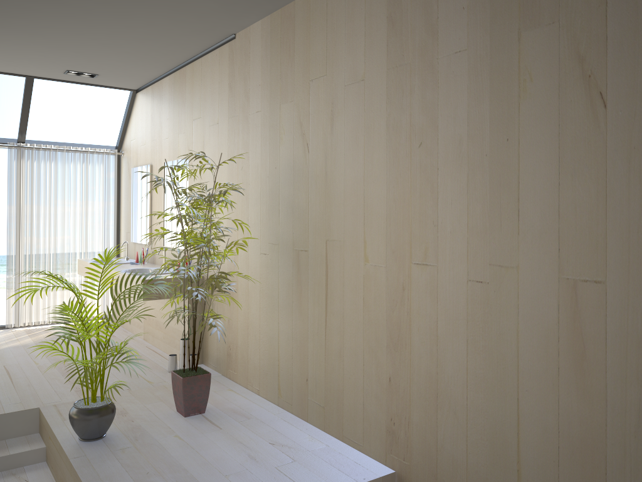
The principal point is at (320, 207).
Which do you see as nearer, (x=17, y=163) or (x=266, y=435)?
(x=266, y=435)

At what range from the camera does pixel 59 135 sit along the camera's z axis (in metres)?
15.7

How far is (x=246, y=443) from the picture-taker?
3.21 m

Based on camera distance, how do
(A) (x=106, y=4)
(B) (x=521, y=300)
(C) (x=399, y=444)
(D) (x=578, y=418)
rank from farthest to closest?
(A) (x=106, y=4), (C) (x=399, y=444), (B) (x=521, y=300), (D) (x=578, y=418)

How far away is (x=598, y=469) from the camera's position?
79.3 inches

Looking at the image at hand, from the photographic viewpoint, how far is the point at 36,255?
638 centimetres

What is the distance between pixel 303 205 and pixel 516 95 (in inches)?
65.1

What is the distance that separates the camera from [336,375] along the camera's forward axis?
330 cm

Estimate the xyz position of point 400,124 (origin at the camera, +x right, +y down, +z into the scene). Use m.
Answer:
(0.41, -0.43, 2.88)

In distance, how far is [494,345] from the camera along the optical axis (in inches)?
93.9

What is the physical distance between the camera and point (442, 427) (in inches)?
103

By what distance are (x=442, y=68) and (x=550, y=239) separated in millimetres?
970

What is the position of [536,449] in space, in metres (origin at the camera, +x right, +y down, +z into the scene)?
(0.86, 0.97, 2.22)

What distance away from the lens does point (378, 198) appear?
3004mm

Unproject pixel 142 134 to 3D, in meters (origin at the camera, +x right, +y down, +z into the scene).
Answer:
(-2.03, -0.83, 6.30)

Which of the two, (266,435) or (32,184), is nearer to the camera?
(266,435)

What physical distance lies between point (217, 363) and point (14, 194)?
3.37m

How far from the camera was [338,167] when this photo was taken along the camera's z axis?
3301 mm

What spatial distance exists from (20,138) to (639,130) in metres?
6.34

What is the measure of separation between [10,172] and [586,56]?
6.10 m

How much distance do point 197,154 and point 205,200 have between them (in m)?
0.31

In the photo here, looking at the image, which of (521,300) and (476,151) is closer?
(521,300)

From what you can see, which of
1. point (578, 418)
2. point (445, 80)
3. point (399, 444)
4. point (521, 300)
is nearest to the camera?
point (578, 418)
